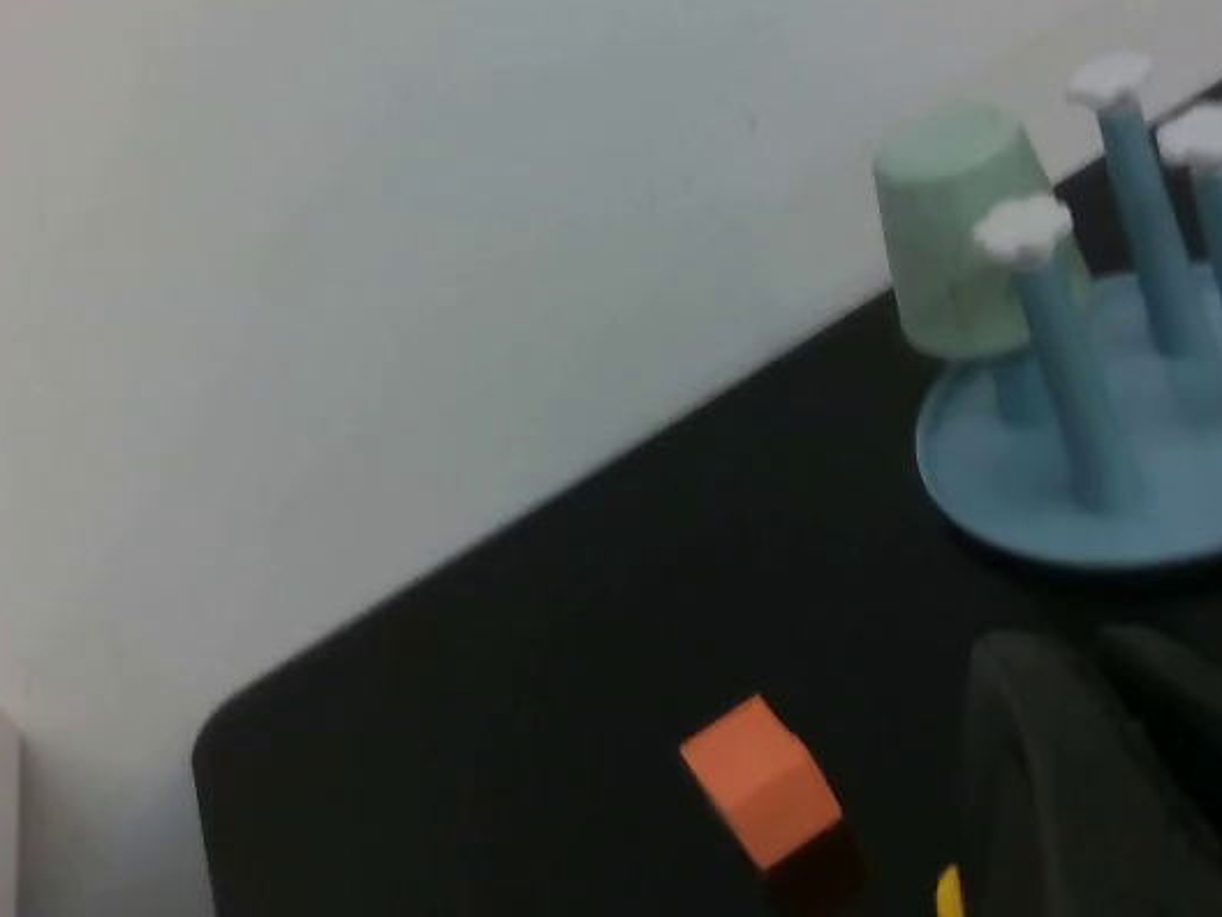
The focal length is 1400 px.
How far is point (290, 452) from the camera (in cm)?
74.8
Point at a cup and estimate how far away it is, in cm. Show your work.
Location: (959, 232)
Edge pixels: (949, 104), (992, 357)
Size in pixels = √((992 - 949)² + (357 - 104)²) = 257 px
Real size ≈ 11.2 cm
Distance = focal length · real size / size in pixels = 1400 · 11.2 / 257 = 61.0 cm
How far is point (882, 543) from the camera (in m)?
0.65
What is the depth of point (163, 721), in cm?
79.1
